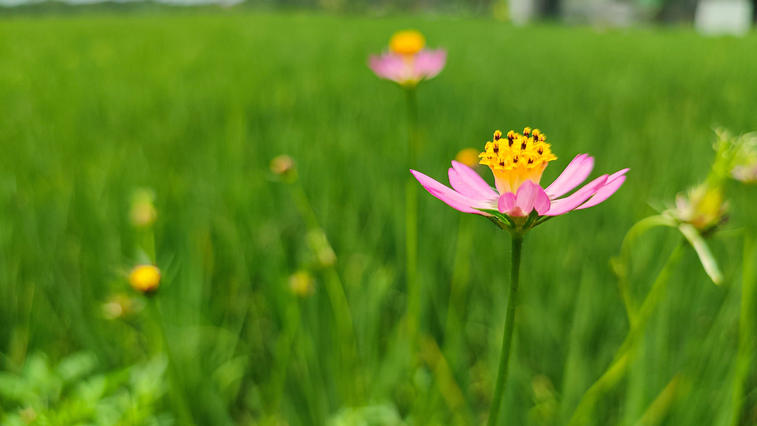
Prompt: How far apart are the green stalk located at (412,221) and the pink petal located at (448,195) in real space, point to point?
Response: 0.066 m

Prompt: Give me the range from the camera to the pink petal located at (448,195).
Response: 0.066 m

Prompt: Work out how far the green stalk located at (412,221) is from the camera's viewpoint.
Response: 0.133 m

